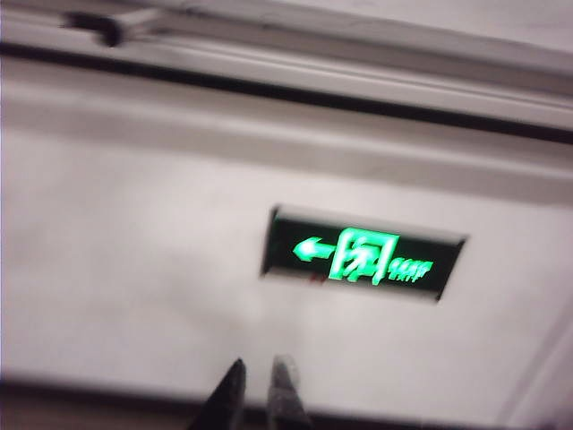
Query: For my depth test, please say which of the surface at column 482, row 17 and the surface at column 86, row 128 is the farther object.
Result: The surface at column 86, row 128.
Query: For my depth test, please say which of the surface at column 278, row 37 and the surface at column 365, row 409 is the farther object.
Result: The surface at column 365, row 409.
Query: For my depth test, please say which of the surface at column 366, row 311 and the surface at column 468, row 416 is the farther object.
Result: The surface at column 468, row 416.
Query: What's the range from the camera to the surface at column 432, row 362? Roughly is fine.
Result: Approximately 94 centimeters.
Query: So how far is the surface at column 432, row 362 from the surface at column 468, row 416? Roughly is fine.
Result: Approximately 25 centimeters.
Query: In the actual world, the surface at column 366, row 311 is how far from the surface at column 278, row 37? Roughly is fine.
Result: Approximately 66 centimeters.
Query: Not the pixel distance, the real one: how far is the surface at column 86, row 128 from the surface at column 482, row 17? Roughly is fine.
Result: Approximately 62 centimeters.
